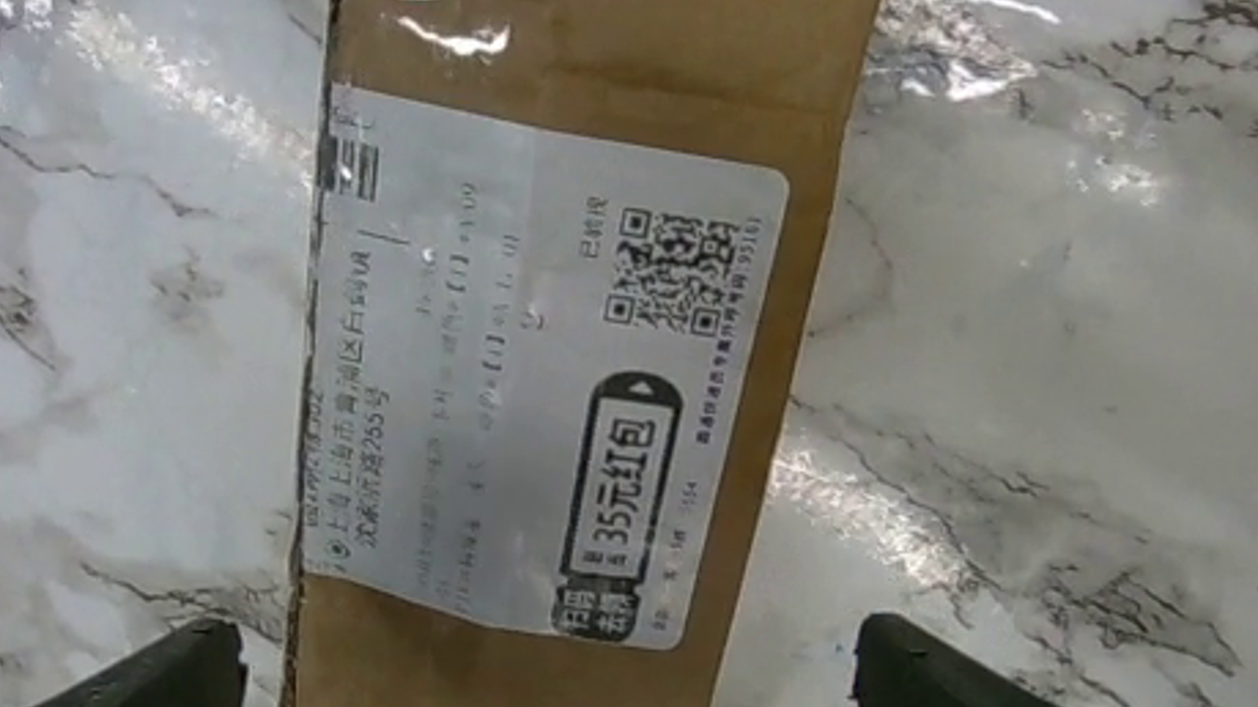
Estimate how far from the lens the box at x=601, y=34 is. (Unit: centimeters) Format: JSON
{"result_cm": 13.4}

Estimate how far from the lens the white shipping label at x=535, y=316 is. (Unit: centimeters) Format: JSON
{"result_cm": 14.9}

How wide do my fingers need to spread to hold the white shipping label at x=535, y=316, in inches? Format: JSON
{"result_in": 2.4}

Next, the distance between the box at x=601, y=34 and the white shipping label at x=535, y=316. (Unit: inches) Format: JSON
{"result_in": 1.5}

